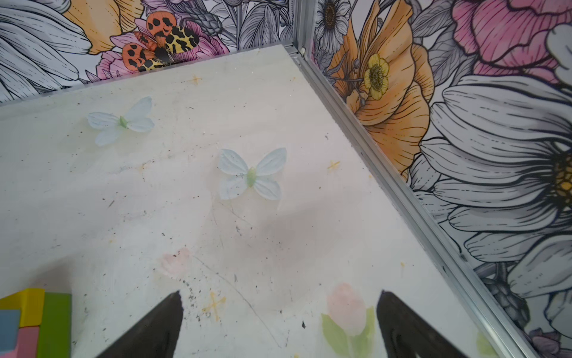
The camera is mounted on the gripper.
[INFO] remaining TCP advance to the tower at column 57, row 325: 5.5 cm
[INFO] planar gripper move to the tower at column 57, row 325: 21.0 cm to the left / 10.5 cm down
